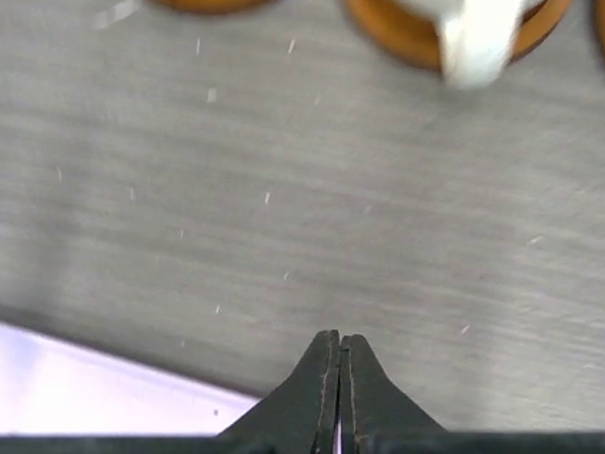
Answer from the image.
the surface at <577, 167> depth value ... 23.5 cm
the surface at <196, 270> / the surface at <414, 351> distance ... 10.1 cm
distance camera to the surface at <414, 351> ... 23.0 cm
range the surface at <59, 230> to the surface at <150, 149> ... 5.5 cm
